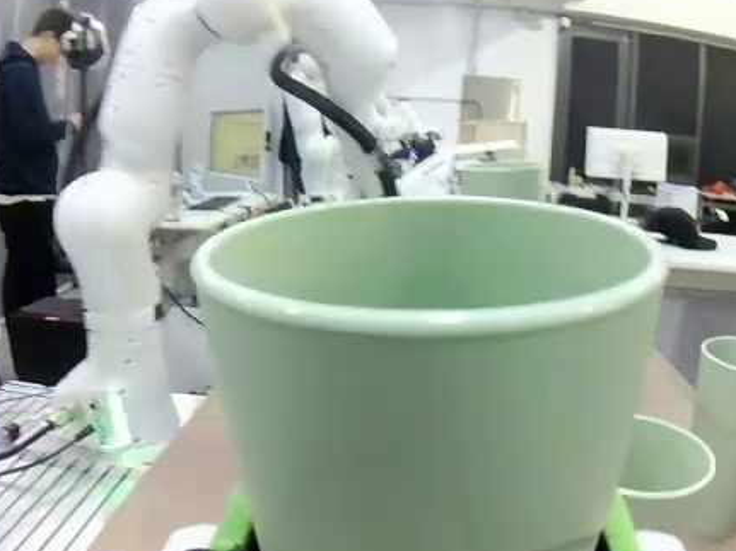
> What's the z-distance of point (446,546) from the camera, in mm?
74mm
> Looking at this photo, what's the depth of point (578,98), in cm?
513.7cm
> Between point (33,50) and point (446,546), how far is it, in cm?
285.2cm
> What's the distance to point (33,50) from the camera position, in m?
2.284m
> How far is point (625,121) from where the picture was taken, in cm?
509.5cm
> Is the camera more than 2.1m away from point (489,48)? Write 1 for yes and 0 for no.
1
